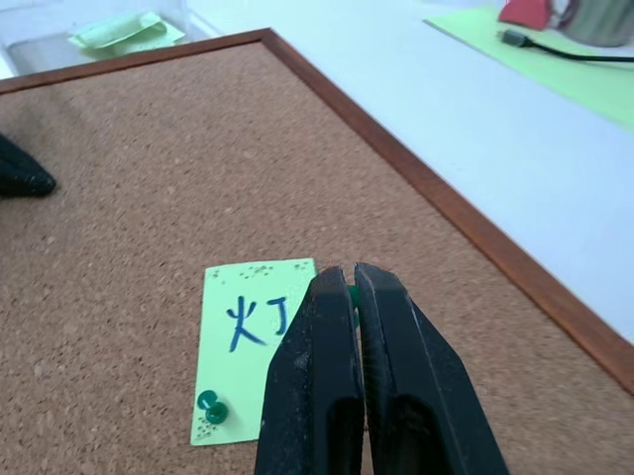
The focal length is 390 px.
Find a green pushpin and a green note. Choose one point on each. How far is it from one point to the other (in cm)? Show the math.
Green pushpin: pixel (216, 411), depth ~ 13.3 cm
Green note: pixel (252, 299), depth ~ 16.6 cm
Gap in the image plane ~ 3.4 cm
Depth gap = 16.6 - 13.3 = 3.3 cm
Total distance = sqrt(gap in the image plane**2 + depth gap**2) = sqrt(3.4**2 + 3.3**2) = 4.7 cm
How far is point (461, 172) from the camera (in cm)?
23.0
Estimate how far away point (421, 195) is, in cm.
21.2
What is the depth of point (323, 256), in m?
0.183
